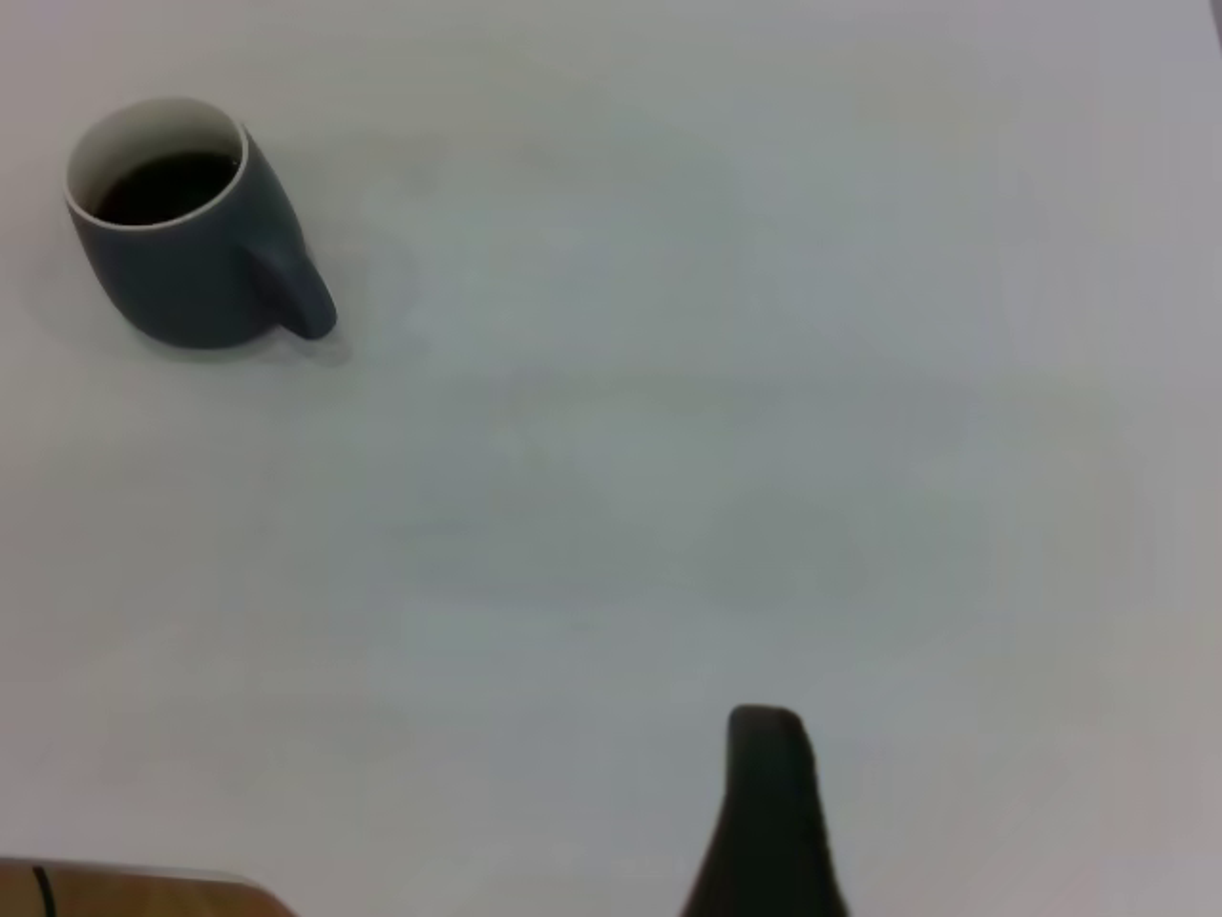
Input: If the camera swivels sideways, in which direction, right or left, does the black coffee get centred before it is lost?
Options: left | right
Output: left
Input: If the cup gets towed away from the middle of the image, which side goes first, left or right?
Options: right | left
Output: left
